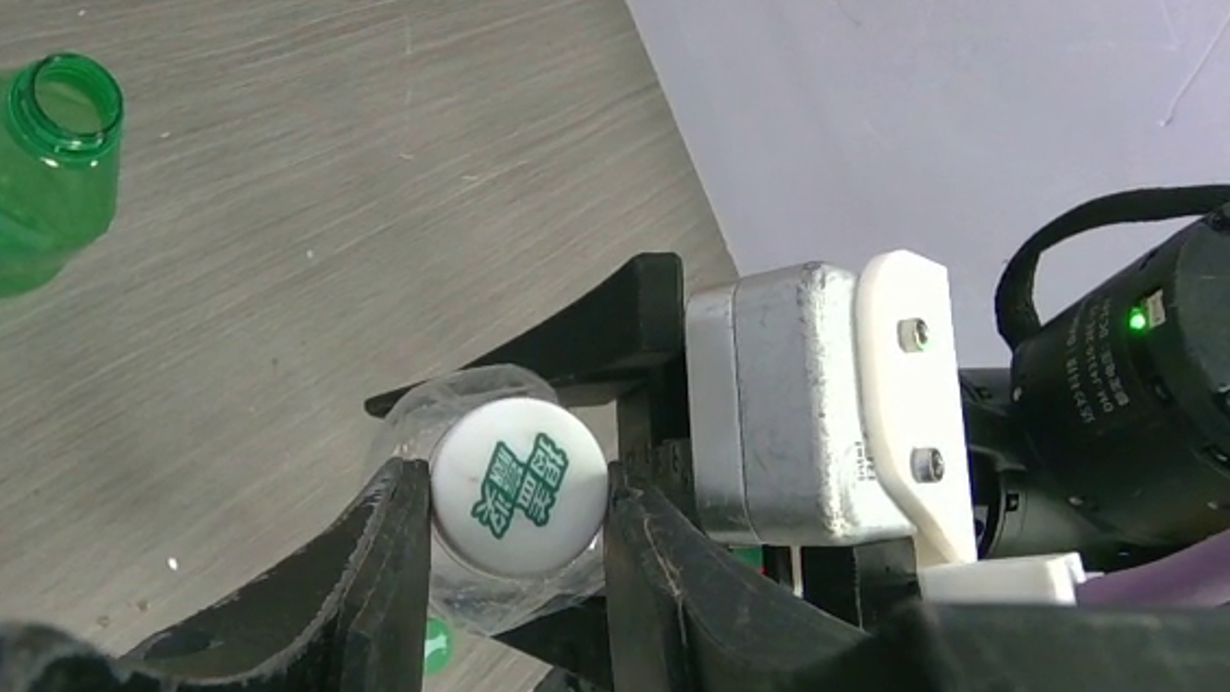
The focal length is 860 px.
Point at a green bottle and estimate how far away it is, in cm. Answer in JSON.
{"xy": [7, 190], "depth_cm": 26.3}
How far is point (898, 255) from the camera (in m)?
0.13
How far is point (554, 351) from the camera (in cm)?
21.3
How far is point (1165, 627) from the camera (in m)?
0.04
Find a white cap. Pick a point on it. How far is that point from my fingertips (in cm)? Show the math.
Where the fingertips would meet: pixel (516, 479), depth ≈ 14.9 cm
White cap: pixel (517, 466), depth ≈ 13.8 cm
Forward = object depth - fingertip depth = 13.8 - 14.9 = -1.1 cm
Right of the fingertips ≈ 0.0 cm
Down from the fingertips ≈ -0.3 cm
Total distance = √(forward² + right² + down²) = √((-1.1)² + 0.0² + (-0.3)²) = 1.1 cm
